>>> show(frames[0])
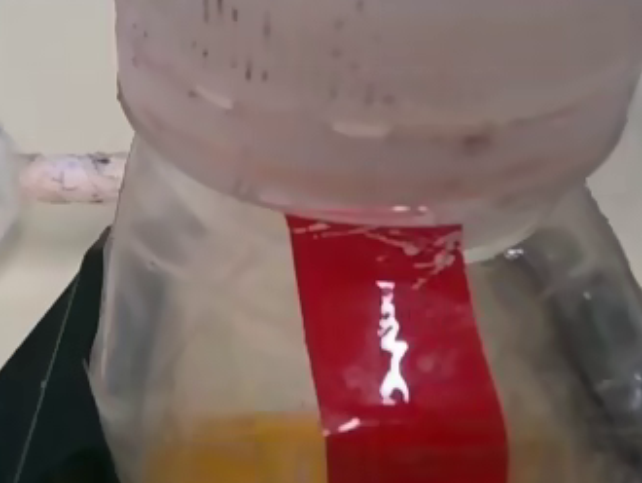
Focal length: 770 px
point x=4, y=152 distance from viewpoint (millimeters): 254
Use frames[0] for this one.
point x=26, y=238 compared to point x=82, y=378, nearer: point x=82, y=378
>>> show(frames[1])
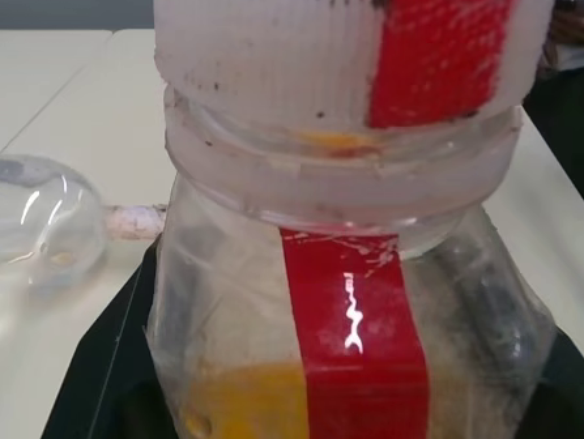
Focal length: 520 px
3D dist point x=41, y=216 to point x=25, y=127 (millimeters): 198
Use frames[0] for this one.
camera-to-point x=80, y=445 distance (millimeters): 60
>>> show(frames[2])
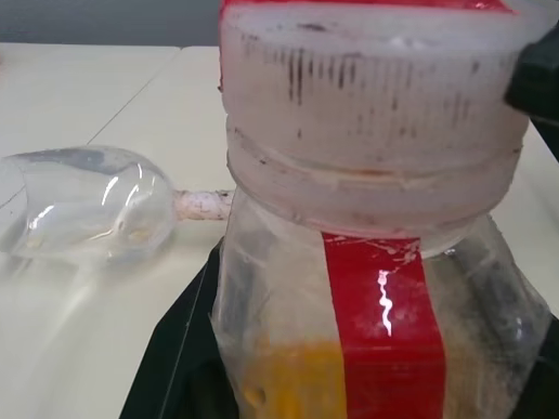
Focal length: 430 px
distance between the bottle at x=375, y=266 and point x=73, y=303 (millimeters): 231
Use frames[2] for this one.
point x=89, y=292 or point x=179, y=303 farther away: point x=89, y=292
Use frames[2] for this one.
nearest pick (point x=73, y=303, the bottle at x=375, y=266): bottle at x=375, y=266
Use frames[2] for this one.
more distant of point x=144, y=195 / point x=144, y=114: point x=144, y=114
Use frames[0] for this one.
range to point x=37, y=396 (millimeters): 64
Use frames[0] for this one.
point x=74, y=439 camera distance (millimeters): 60
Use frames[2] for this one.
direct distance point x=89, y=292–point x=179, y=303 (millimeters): 205
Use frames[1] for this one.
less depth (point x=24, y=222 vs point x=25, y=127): point x=24, y=222
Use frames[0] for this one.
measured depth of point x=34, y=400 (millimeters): 63
